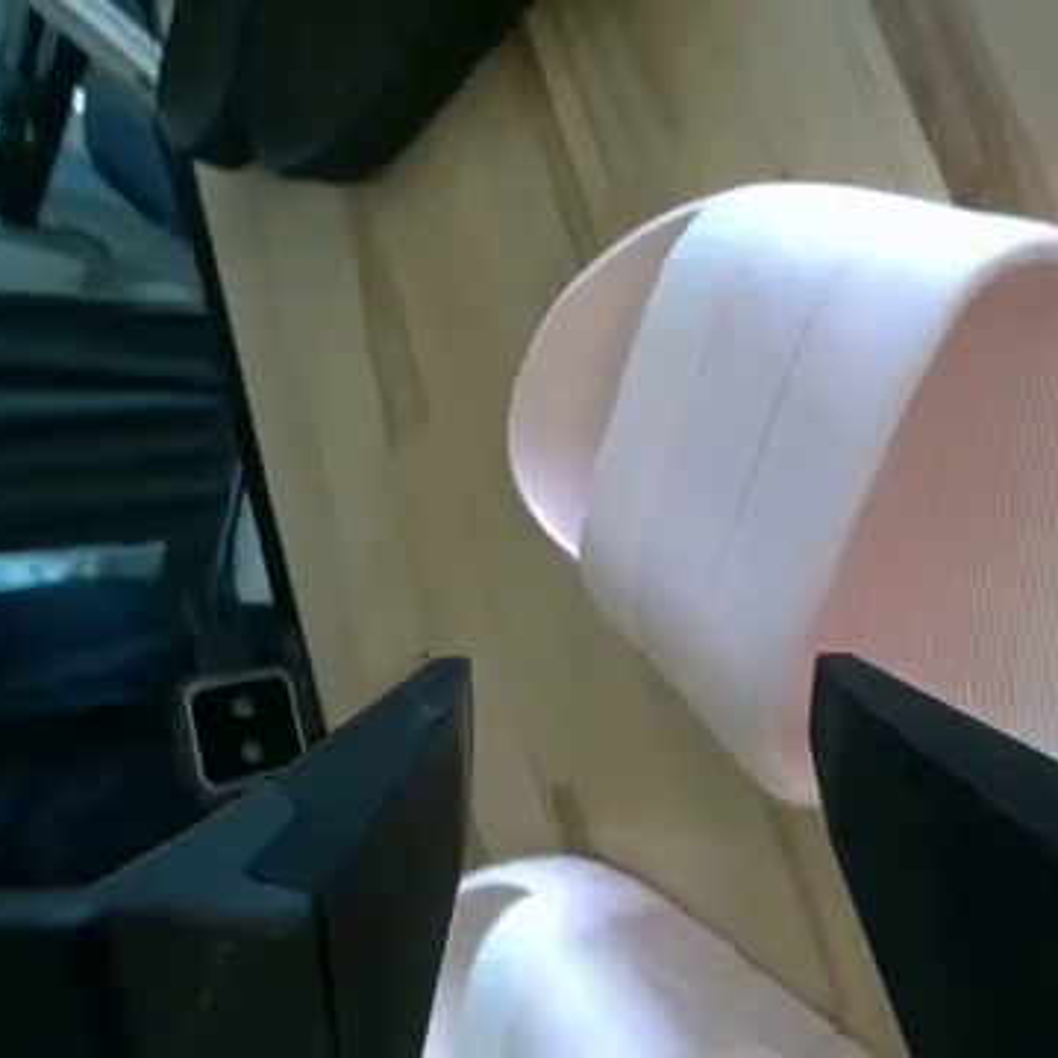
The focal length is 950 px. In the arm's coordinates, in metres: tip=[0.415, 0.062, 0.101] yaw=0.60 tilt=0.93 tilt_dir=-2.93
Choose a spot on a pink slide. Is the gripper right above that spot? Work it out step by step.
Pink slide: pixel (968, 451)
Where the gripper would land: (998, 627)
Offset right in the picture ≈ -0.002 m
Offset up in the picture ≈ 0.029 m
Picture right, in the arm's axes = (cos(yaw), sin(yaw)) = (cos(0.60), sin(0.60)) = (0.825, 0.565)
Picture up, in the arm's axes = (-sin(yaw), cos(yaw)) = (-0.565, 0.825)
Move = offset right * picture right + offset up * picture up = -0.002 * (0.825, 0.565) + 0.029 * (-0.565, 0.825) = (-0.018, 0.023) m
Target = tip + move = (0.415, 0.062) + (-0.018, 0.023) = (0.397, 0.085) m
Length of the move = sqrt((-0.018)^2 + 0.023^2) = 0.029 m
Lined up (within 0.02 m)? 0.029 >= 0.02, so no
